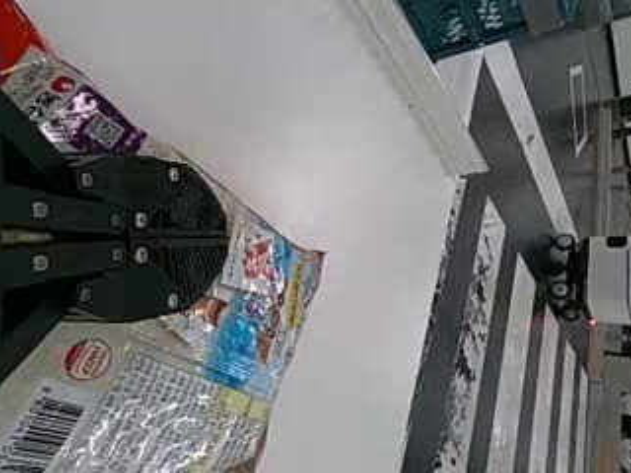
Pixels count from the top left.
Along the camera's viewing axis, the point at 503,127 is 2982 mm out.
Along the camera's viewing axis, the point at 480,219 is 2579 mm out.
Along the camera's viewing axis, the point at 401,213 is 445 mm out.
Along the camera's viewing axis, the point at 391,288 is 423 mm out.
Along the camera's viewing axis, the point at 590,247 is 3729 mm out.
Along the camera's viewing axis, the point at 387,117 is 432 mm out.
